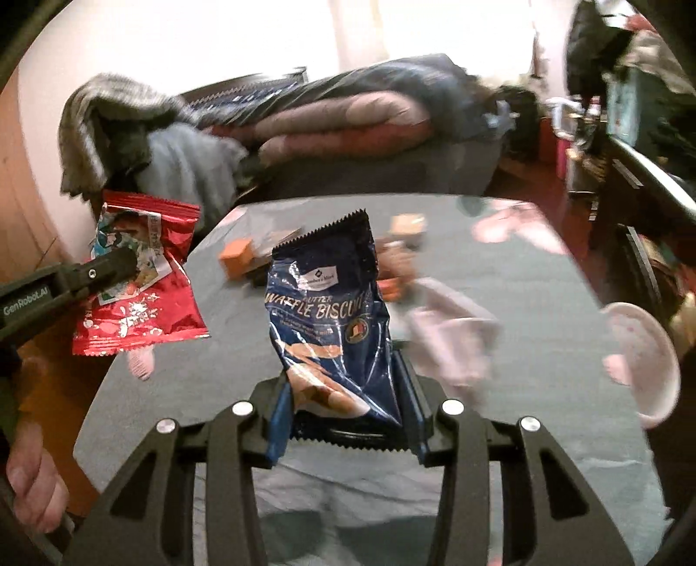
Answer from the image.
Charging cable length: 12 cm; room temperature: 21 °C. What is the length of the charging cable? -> The charging cable is 12 cm long.
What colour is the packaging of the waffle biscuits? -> The waffle biscuit packaging is dark blue.
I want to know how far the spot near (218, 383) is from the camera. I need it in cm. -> 21.2
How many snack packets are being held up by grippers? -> Two snack packets are being held up.
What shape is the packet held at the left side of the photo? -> Roughly rectangular
